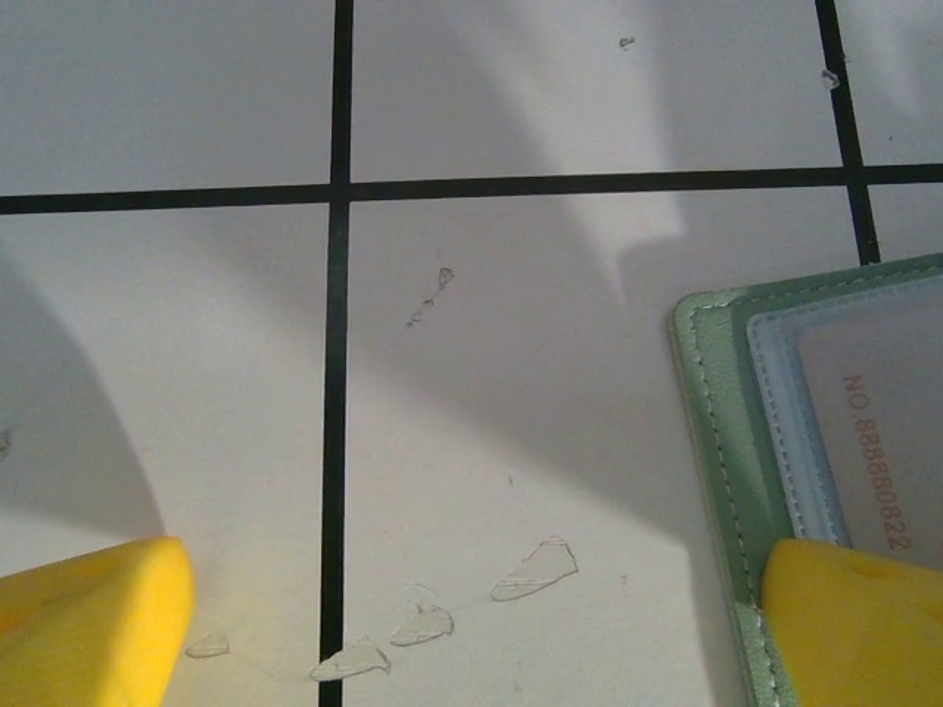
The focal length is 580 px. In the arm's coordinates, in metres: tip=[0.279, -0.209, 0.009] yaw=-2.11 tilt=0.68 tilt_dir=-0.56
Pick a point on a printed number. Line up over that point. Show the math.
Printed number: at (871, 463)
Going straight down, the gripper lands at: (476, 564)
Gap right in the image ≈ 0.064 m
Gap up in the image ≈ 0.016 m
Image right, in the arm's axes = (cos(yaw), sin(yaw)) = (cos(-2.11), sin(-2.11)) = (-0.513, -0.858)
Image up, in the arm's axes = (-sin(yaw), cos(yaw)) = (0.858, -0.513)
Move = gap right * image right + gap up * image up = 0.064 * (-0.513, -0.858) + 0.016 * (0.858, -0.513) = (-0.019, -0.063) m
Target = tip + move = (0.279, -0.209) + (-0.019, -0.063) = (0.260, -0.272) m
Distance to move = sqrt((-0.019)^2 + (-0.063)^2) = 0.066 m
Already lined up (within 0.02 m)? 0.066 >= 0.02, so no
